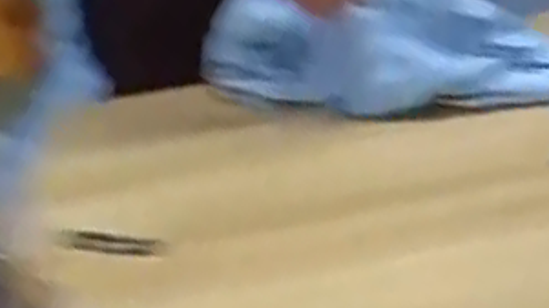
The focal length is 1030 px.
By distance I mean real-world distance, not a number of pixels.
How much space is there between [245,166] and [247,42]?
0.19 metres

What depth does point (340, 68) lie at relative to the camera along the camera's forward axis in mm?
1074

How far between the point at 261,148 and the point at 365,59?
152 mm

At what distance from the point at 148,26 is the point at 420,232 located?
383 mm

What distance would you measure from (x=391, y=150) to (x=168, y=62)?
12.76 inches

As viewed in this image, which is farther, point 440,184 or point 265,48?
point 265,48

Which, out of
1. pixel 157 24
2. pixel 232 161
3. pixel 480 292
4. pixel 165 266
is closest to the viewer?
pixel 480 292

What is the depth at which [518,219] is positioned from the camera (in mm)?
851

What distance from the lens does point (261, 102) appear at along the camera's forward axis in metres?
1.10

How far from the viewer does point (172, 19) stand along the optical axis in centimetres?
107.3

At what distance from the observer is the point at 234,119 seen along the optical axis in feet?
3.62

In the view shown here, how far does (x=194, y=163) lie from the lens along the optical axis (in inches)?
39.73

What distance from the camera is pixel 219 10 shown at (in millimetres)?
1070

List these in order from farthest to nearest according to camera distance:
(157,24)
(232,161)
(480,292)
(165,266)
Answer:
1. (157,24)
2. (232,161)
3. (165,266)
4. (480,292)

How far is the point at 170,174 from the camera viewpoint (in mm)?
1022

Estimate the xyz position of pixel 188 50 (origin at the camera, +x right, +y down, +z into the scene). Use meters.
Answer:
(-0.089, -0.108, 1.097)

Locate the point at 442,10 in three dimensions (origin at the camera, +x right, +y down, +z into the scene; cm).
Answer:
(16.4, -14.1, 101.0)

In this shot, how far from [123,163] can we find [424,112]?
1.039ft

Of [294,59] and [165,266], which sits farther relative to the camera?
[294,59]

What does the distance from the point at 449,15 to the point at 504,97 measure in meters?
0.10

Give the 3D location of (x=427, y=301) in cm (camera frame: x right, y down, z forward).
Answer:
(10.7, 10.4, 71.6)

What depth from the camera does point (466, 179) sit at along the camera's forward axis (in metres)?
0.89

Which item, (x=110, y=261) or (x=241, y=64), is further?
(x=241, y=64)
